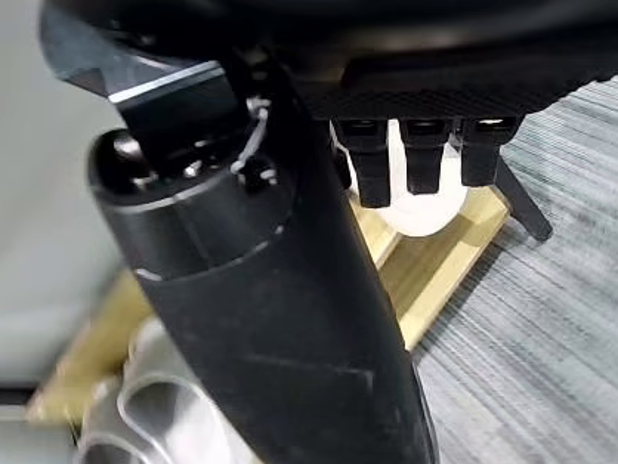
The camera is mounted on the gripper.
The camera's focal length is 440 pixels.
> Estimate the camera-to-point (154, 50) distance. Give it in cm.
Approximately 6 centimeters
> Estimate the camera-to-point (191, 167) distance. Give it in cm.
Approximately 6 centimeters
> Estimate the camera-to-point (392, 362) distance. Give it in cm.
Approximately 8 centimeters
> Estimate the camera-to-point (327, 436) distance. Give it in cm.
Approximately 8 centimeters
